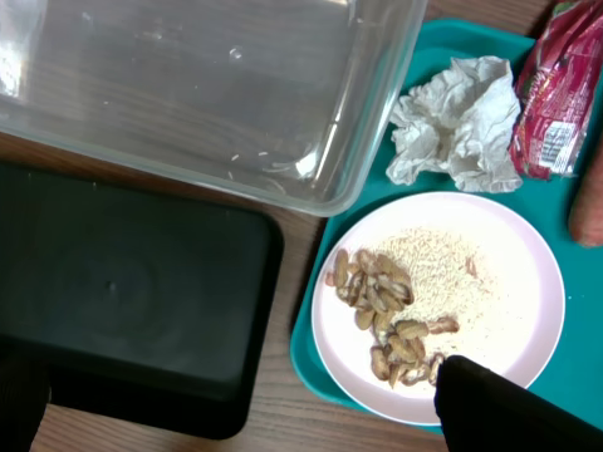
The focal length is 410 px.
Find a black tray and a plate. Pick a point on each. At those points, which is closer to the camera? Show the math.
Black tray: at (101, 278), depth ~ 34.5 cm
Plate: at (461, 214), depth ~ 30.3 cm
Depths: 30.3 < 34.5
Closer to the camera: plate
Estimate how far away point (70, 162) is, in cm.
33.2
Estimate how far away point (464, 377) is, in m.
0.085
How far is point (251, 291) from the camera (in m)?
0.339
